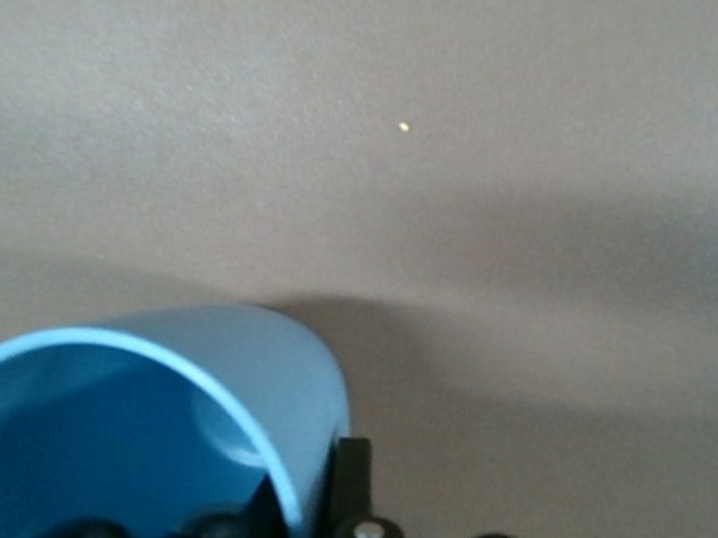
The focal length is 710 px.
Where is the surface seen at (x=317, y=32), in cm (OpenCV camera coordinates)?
(-1.2, -7.2, 21.3)

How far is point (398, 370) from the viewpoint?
0.738ft

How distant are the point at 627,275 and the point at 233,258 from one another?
0.122 meters

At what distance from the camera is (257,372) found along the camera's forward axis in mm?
142

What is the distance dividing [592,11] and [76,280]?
18.1cm

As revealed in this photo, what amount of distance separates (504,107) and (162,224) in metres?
0.113

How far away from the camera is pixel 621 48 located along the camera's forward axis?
0.205 meters

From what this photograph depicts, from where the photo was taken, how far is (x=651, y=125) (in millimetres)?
207

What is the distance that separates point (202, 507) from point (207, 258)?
75 millimetres

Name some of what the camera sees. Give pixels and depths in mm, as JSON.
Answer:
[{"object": "light-blue cup", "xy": [114, 480], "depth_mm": 186}]

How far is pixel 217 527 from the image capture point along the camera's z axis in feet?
0.403

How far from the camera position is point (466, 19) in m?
0.208

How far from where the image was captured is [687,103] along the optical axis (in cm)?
20.5

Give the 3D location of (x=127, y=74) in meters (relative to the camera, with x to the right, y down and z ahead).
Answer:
(-0.073, -0.061, 0.221)

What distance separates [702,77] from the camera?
0.204m

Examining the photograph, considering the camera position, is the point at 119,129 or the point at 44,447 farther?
the point at 119,129

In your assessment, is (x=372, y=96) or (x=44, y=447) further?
(x=372, y=96)
